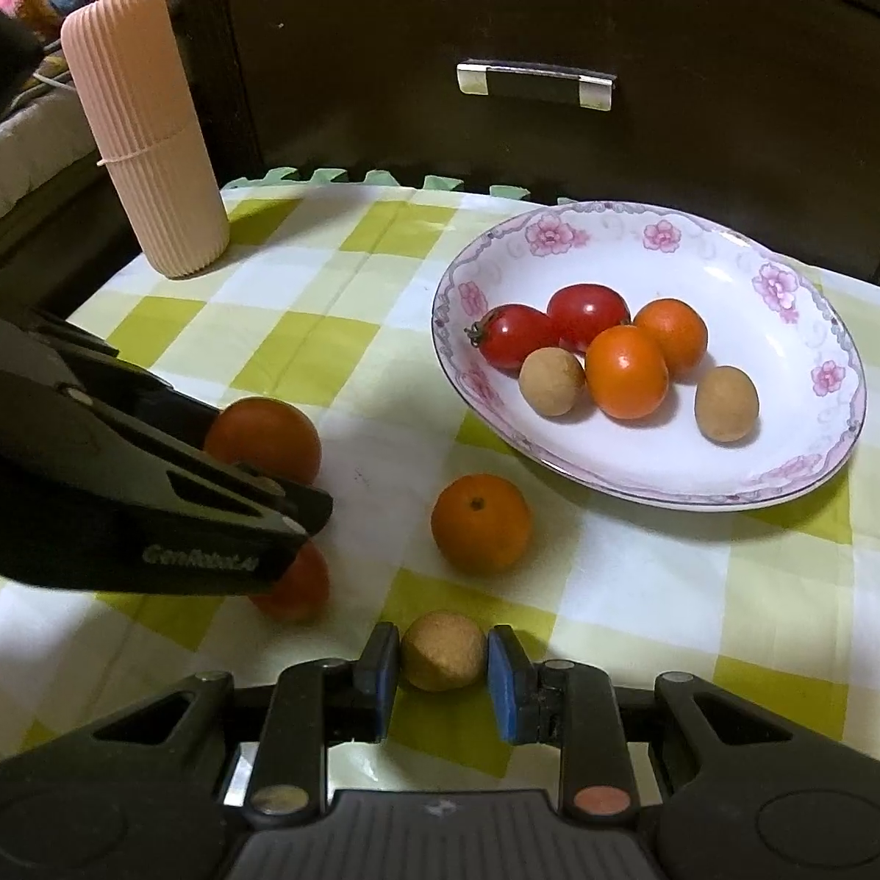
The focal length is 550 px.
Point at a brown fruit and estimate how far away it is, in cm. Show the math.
Pixel: (443, 651)
Endpoints: (444, 611), (444, 692)
Apparent span = 692 - 611 = 81 px
Physical span ≈ 2.2 cm
Distance from the camera = focal length * physical span / apparent span = 550 * 2.2 / 81 = 14.9 cm
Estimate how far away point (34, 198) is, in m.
0.251
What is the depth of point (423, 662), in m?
0.138
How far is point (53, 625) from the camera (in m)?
0.181
